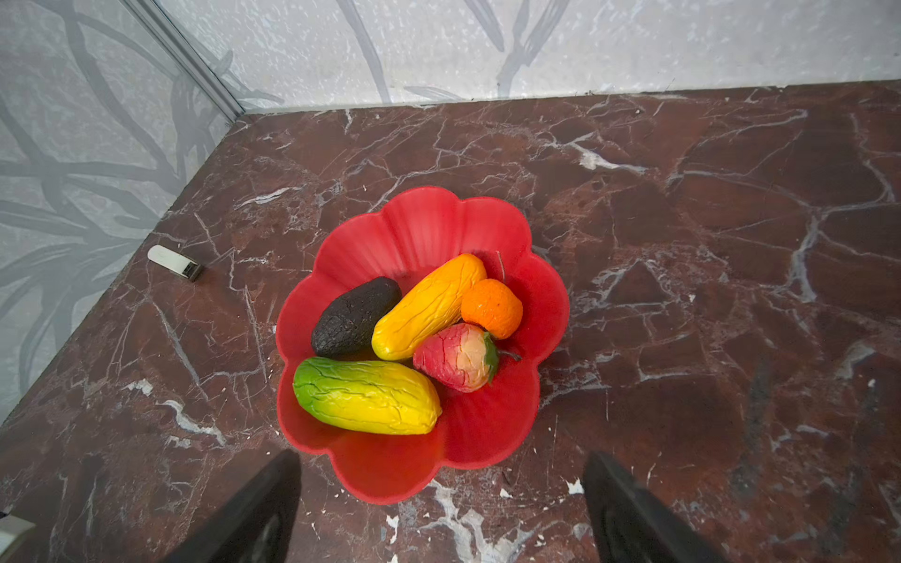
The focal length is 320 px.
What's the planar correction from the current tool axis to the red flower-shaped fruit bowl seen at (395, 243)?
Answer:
Left by 4.2 cm and down by 3.0 cm
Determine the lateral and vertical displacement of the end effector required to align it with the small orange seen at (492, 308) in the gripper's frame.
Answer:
Right by 4.4 cm and down by 3.9 cm
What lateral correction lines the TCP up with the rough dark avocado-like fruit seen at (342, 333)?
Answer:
Left by 8.1 cm
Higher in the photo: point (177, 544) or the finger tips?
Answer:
The finger tips
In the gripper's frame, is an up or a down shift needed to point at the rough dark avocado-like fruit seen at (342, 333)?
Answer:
Down
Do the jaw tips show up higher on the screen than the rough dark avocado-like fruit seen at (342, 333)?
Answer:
No
